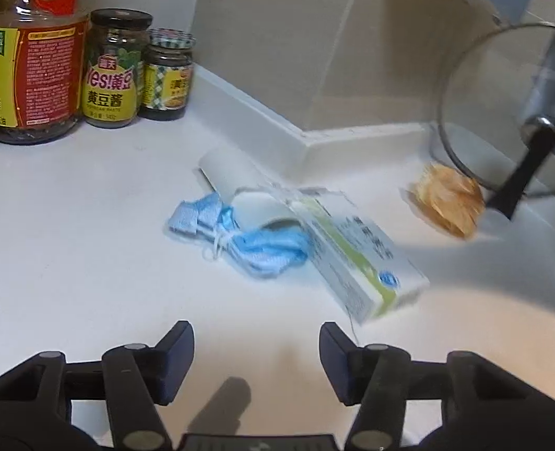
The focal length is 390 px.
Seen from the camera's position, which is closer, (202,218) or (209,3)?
(202,218)

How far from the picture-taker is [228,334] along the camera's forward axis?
0.236m

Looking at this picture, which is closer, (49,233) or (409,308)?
(49,233)

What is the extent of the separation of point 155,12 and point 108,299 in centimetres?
36.2

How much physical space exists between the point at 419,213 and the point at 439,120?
0.199 metres

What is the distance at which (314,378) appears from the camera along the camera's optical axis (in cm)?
22.8

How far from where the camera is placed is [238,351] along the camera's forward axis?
228 millimetres

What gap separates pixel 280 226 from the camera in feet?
0.963

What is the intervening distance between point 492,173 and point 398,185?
28.5 cm

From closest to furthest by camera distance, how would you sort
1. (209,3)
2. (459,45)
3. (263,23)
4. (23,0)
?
(23,0) → (263,23) → (209,3) → (459,45)

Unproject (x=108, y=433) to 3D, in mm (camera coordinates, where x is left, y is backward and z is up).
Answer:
(82, -157, -101)

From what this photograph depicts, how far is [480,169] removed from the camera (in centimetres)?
65.0

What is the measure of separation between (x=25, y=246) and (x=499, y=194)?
0.607 m

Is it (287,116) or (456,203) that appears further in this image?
(456,203)

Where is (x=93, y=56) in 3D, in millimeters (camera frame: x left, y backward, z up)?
(184, -338, 174)

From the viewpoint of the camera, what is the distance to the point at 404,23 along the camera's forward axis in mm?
368

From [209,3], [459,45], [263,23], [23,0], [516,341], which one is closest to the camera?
[23,0]

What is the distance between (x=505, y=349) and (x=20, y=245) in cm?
41.1

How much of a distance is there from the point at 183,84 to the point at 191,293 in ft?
0.909

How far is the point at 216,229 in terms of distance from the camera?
0.280m

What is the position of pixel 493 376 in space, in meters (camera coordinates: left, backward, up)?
(-0.053, -0.079, -0.036)

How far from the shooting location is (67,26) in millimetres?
280

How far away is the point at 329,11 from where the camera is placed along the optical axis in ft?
1.032
